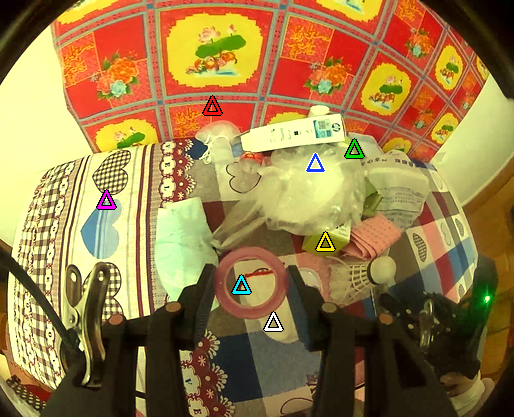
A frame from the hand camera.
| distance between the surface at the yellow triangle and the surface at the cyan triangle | 0.097 metres. |
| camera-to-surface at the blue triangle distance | 0.202 metres. |
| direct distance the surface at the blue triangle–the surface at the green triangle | 0.182 metres. |
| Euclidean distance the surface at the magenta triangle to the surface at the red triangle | 0.202 metres. |
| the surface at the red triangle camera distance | 0.246 metres. |
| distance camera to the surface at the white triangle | 0.163 metres. |
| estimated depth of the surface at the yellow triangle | 0.195 metres. |
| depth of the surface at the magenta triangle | 0.224 metres. |
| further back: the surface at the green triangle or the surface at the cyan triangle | The surface at the green triangle. |
